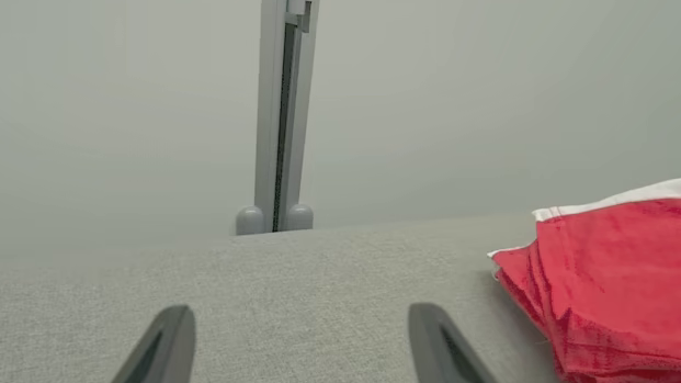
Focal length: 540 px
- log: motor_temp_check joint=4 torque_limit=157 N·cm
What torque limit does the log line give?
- 157 N·cm
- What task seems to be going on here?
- Probably handling or folding cloth
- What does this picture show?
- It shows a gripper over a light grey surface, with a folded red and white cloth off to the right.
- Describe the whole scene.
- A folded piece of red cloth with a white edge lies on a light grey, fabric-like surface at the right. Two grey gripper fingers reach in from the bottom of the view. Behind the surface are pale, plain panels with a grey metal frame between them.
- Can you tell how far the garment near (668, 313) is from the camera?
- around 25.4 centimetres
